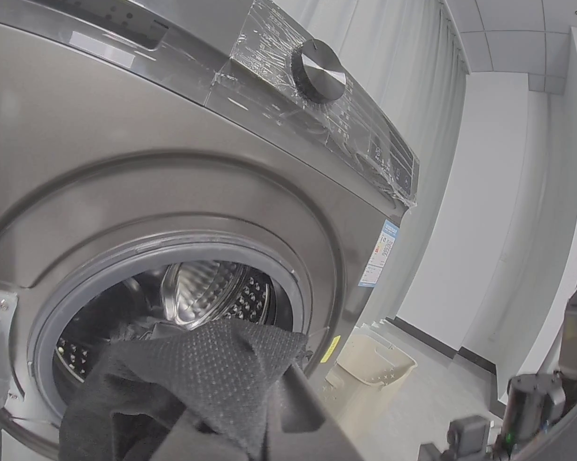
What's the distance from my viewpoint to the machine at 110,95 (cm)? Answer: Looking through the camera, the machine at 110,95 is about 11 centimetres away.
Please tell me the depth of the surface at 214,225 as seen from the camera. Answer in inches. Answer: In camera coordinates, the surface at 214,225 has a depth of 8 inches.
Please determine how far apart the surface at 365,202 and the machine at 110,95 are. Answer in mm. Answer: The actual distance between the surface at 365,202 and the machine at 110,95 is close to 299 millimetres.
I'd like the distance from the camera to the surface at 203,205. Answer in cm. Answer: The camera sees the surface at 203,205 at a depth of 19 centimetres.
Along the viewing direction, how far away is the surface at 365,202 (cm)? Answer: The surface at 365,202 lies at roughly 32 centimetres from the camera.
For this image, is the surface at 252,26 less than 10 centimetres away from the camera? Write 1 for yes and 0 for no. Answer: 0
